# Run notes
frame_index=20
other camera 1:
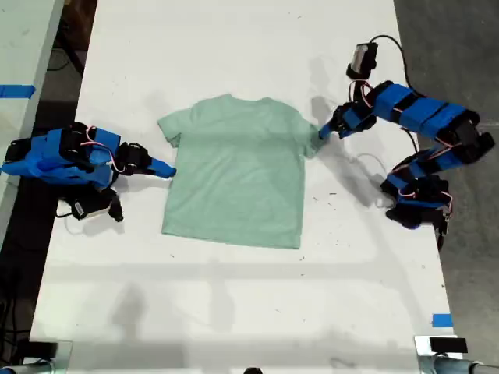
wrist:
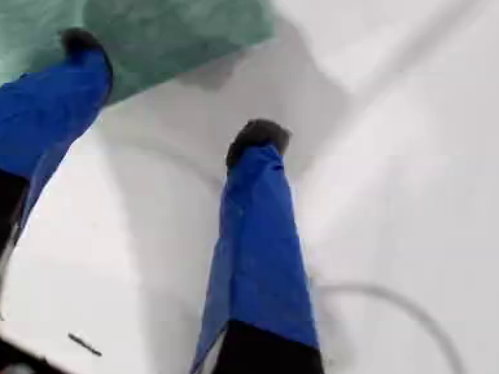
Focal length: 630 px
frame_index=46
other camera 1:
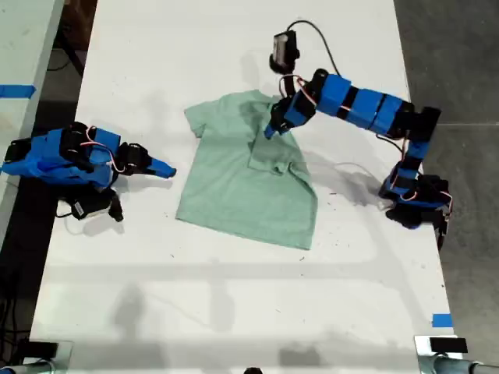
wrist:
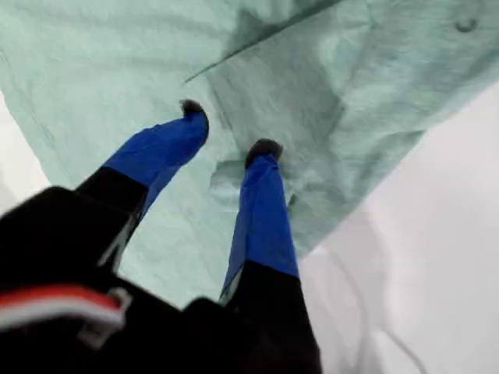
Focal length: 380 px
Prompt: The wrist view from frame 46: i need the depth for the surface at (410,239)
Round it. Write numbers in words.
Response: nine inches

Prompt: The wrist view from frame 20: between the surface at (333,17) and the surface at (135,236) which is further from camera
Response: the surface at (135,236)

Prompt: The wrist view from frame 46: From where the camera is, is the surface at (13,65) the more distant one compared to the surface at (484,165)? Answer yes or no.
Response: yes

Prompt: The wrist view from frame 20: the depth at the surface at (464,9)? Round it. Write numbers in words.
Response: six inches

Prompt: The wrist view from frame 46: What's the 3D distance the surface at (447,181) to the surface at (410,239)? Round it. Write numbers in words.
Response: two inches

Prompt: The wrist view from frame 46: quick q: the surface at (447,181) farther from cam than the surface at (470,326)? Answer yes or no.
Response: no

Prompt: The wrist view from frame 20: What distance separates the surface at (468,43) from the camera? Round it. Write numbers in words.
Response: six inches

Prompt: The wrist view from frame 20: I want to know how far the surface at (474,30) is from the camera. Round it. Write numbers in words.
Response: six inches

